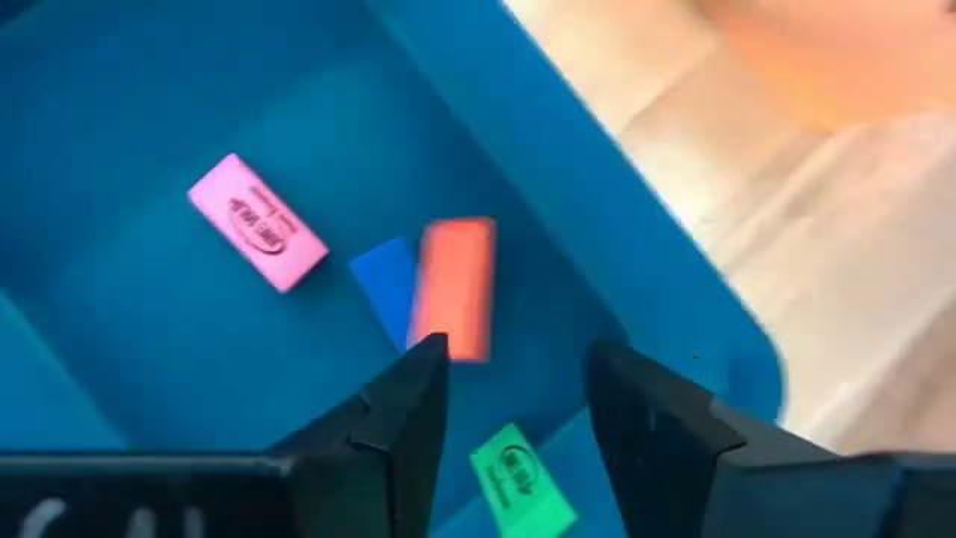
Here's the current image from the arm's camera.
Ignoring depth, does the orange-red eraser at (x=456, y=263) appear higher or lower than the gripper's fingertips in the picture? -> higher
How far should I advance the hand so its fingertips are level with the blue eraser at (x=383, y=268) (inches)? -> about 2.5 inches
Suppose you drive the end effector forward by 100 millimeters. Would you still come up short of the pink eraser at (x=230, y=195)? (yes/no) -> no
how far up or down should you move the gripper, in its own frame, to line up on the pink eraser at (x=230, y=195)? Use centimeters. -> up by 2.4 centimeters
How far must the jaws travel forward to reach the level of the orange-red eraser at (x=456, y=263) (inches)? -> about 2.0 inches
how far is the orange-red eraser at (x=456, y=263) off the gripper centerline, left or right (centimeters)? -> left by 1.8 centimeters
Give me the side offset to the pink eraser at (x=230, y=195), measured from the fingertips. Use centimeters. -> left by 9.6 centimeters
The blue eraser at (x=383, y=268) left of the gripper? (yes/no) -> yes
